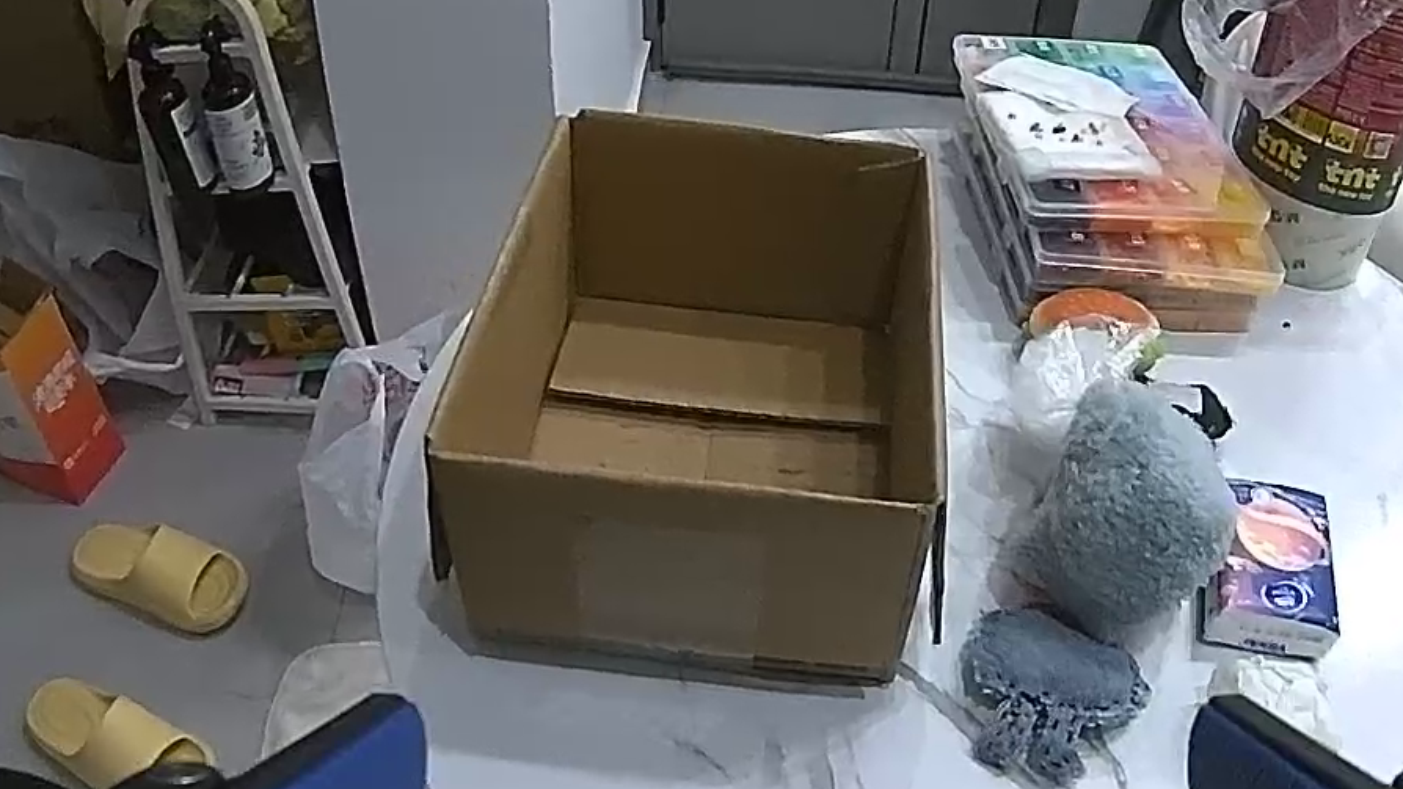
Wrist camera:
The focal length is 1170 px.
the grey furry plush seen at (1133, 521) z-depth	381 mm
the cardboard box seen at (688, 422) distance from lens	485 mm
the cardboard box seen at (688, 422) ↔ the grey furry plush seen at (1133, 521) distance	193 mm
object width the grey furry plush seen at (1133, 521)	65 mm
